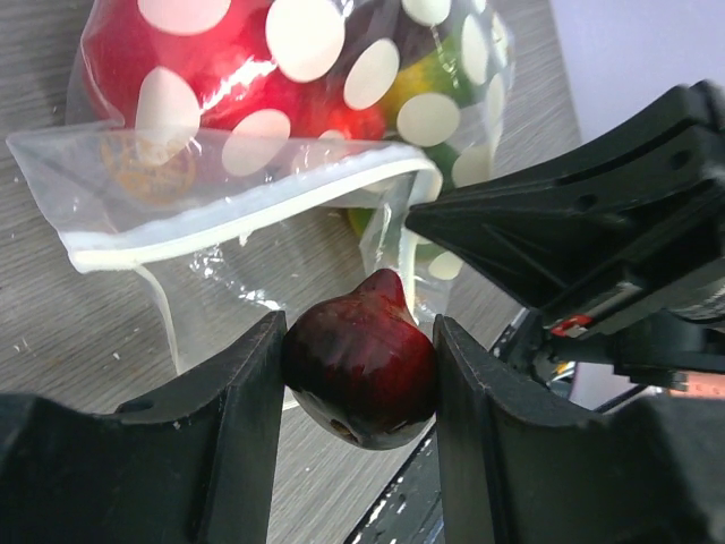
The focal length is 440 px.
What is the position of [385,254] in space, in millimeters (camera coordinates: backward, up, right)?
(-228, 10, 12)

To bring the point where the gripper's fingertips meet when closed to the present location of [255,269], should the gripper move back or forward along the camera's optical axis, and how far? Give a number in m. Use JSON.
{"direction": "forward", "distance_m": 0.087}

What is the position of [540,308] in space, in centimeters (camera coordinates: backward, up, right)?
(-21.4, -1.7, 8.6)

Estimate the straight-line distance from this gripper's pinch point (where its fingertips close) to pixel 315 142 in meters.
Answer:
0.068

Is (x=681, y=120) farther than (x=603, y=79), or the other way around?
(x=603, y=79)

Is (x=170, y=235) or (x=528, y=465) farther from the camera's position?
(x=170, y=235)

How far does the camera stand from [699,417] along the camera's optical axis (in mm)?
34

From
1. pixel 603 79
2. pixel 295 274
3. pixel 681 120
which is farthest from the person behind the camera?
pixel 603 79

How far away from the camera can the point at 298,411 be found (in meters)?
0.251

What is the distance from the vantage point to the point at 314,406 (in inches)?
5.00

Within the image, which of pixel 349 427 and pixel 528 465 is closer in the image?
pixel 528 465

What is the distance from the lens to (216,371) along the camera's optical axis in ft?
0.311

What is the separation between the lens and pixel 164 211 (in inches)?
4.69

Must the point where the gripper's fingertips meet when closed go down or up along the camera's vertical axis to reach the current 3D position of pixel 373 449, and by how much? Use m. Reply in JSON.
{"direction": "down", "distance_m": 0.033}

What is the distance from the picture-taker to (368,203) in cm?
21.0

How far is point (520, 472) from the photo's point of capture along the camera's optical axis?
59 millimetres

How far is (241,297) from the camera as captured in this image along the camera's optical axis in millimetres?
229

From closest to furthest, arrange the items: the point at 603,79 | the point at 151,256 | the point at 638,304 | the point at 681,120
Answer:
the point at 151,256, the point at 681,120, the point at 638,304, the point at 603,79

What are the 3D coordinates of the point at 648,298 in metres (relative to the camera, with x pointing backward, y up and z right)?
(-0.172, -0.010, 0.112)

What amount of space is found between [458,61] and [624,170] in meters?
0.084

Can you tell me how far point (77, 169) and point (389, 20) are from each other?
12.3cm

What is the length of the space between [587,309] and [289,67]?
0.510 feet

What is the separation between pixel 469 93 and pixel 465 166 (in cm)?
3.7

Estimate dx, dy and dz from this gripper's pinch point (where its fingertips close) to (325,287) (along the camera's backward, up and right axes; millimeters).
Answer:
(-119, 9, -20)

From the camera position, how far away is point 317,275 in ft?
0.868

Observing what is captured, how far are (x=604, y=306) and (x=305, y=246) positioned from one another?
15.7 centimetres

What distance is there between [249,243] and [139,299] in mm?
62
